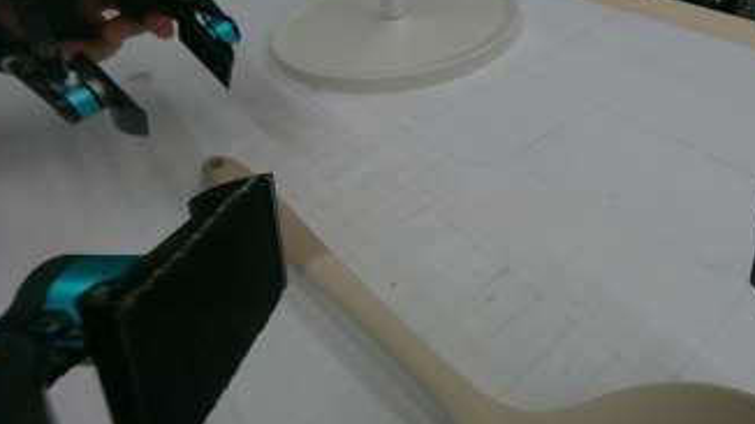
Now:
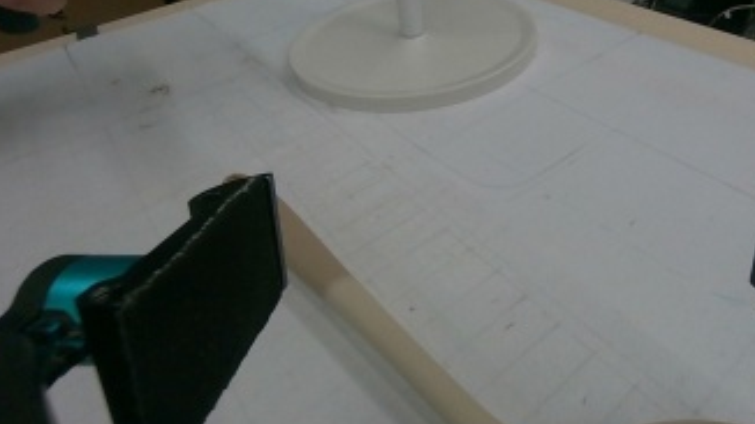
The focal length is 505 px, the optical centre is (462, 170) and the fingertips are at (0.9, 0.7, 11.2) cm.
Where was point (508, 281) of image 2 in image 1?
[489, 255]
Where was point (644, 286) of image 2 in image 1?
[627, 256]
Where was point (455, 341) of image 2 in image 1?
[435, 315]
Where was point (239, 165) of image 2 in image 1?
[220, 149]
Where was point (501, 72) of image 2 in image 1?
[484, 52]
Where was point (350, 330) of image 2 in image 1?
[331, 306]
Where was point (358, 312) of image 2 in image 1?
[338, 288]
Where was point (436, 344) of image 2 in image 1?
[417, 317]
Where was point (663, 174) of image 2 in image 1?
[646, 148]
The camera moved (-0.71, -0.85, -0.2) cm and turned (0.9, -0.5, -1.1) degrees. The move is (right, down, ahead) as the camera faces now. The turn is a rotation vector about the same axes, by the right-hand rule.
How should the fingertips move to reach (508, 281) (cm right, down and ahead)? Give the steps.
Same point in image 1: (489, 255)
Lens distortion: small
Without the rotation = (489, 255) rotated by (-0.9, 0.5, 1.1) degrees = (492, 264)
Shift in y = 264 − 281 = -17 px
Pixels from centre = 264 − 170 = 94 px
Depth = (focal length × move down − pixels from centre × move ahead) / shift = (505 × (-0.85) − 94 × (-0.2)) / (-17) = (-429.25 − (-18.8)) / (-17) = -410.45 / (-17) = 24.1 cm
Right of the camera = (x − centre x) × depth / focal length = (508 − 462) × 24.1 / 505 = 2.2 cm
Down from the camera = (y − centre y) × depth / focal length = (281 − 170) × 24.1 / 505 = 5.3 cm
From the fingertips = (right, down, depth) − fingertips = (2.2, 5.3, 24.1) − (0.9, 0.7, 11.2) = (1.3, 4.6, 12.9) cm
If I closed now, would that point be between the fingertips? no
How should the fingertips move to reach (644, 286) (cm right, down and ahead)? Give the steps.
Same point in image 1: (627, 256)
Lens distortion: small
Without the rotation = (627, 256) rotated by (-0.9, 0.5, 1.1) degrees = (631, 268)
Shift in y = 268 − 286 = -18 px
Pixels from centre = 268 − 170 = 98 px
Depth = (focal length × move down − pixels from centre × move ahead) / shift = (505 × (-0.85) − 98 × (-0.2)) / (-18) = (-429.25 − (-19.6)) / (-18) = -409.65 / (-18) = 22.8 cm
Right of the camera = (x − centre x) × depth / focal length = (644 − 462) × 22.8 / 505 = 8.2 cm
Down from the camera = (y − centre y) × depth / focal length = (286 − 170) × 22.8 / 505 = 5.2 cm
From the fingertips = (right, down, depth) − fingertips = (8.2, 5.2, 22.8) − (0.9, 0.7, 11.2) = (7.3, 4.5, 11.6) cm
If I closed now, would that point be between the fingertips? no
